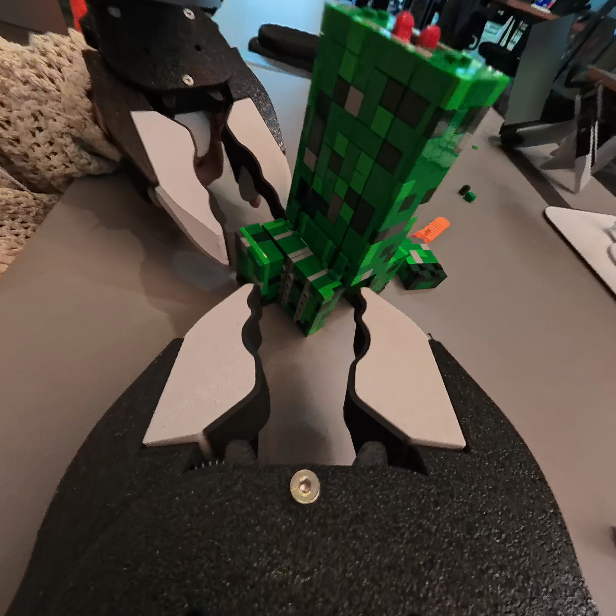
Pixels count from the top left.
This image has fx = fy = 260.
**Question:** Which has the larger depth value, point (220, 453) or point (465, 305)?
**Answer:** point (465, 305)

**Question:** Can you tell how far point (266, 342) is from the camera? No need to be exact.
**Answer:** about 0.17m

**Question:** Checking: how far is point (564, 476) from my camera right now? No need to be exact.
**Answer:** about 0.16m

